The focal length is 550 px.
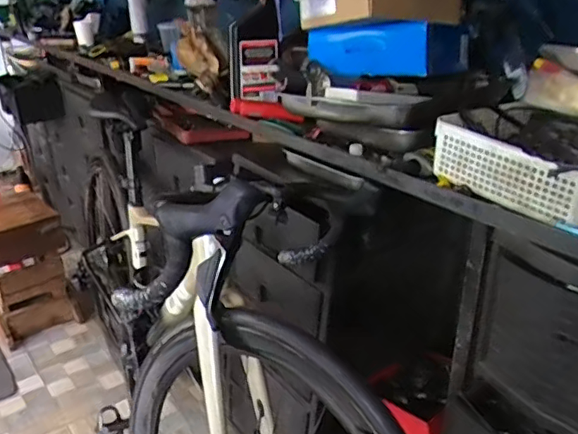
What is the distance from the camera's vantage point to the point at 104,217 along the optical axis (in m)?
1.566

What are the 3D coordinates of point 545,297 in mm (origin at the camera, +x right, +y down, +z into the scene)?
(305, 96, 656)

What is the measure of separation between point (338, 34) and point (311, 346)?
48.1cm

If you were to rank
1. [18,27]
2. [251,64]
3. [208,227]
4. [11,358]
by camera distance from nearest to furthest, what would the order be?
[208,227], [251,64], [11,358], [18,27]

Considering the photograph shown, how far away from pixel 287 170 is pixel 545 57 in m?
0.497

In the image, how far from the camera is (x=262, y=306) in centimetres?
121.1

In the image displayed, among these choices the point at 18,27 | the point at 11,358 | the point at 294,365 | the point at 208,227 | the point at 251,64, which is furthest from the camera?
the point at 18,27

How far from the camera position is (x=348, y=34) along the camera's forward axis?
0.862 metres

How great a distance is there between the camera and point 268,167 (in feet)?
3.731

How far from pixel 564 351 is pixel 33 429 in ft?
4.274

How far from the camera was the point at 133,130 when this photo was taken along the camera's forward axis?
3.874ft

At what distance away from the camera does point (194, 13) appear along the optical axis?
1.514 meters

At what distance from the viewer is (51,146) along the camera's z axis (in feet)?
7.398

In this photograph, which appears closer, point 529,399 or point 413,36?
point 529,399

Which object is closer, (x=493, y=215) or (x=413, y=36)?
(x=493, y=215)

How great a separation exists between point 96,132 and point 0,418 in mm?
923

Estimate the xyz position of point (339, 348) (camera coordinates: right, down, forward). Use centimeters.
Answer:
(10.7, 27.9, 117.4)

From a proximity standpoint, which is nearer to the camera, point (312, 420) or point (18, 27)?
point (312, 420)

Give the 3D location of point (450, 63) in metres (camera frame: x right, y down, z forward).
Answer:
(0.264, -0.253, 0.905)

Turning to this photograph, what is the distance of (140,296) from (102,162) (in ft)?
2.920

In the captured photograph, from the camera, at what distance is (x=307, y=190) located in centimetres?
95.6

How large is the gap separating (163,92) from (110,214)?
0.430 m

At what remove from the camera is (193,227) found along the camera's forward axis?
0.631m
